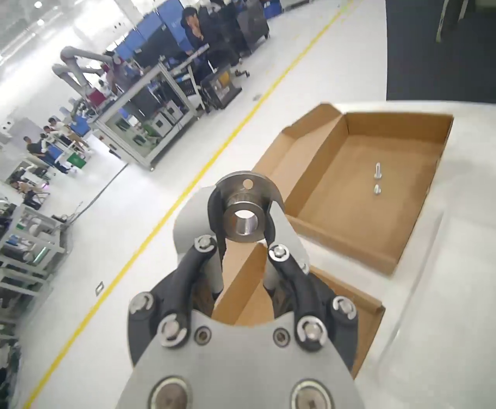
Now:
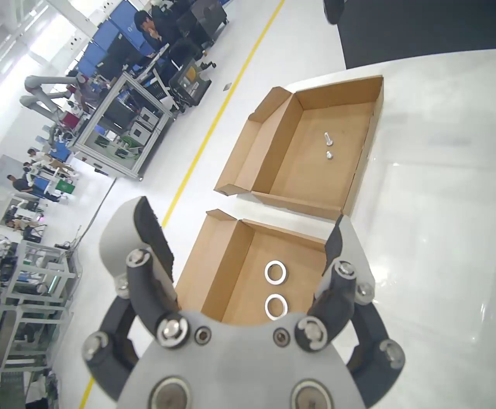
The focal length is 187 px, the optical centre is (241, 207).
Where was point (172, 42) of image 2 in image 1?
[212, 44]
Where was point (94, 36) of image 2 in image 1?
[138, 25]
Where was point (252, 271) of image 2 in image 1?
[261, 306]
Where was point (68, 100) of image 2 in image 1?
[99, 78]
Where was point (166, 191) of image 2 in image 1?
[175, 186]
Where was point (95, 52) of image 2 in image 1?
[135, 39]
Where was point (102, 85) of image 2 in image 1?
[135, 71]
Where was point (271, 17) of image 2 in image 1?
[312, 40]
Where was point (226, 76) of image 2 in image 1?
[258, 88]
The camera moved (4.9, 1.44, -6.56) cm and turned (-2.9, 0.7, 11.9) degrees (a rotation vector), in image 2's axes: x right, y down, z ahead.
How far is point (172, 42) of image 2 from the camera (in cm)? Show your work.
In image 1: (212, 44)
Lens distortion: too large to triangulate
Depth ≈ 261.3 cm
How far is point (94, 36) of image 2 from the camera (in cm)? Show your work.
In image 1: (138, 25)
Lens distortion: too large to triangulate
Depth ≈ 383.7 cm
